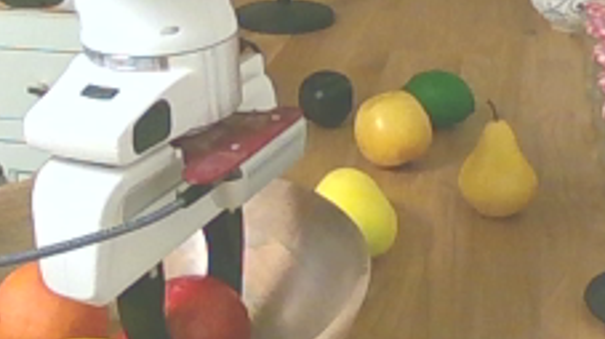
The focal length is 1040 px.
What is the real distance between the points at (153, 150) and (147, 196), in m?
0.033
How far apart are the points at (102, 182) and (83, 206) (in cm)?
1.5
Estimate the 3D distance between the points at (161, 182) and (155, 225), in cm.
2.4
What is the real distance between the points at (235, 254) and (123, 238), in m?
0.131
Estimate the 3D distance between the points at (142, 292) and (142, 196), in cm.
6.1
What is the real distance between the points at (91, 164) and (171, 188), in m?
0.067
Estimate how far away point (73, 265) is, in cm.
54.1
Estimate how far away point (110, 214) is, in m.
0.548
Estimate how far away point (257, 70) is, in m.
0.674
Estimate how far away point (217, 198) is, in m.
0.643
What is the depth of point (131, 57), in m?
0.559
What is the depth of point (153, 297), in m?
0.607
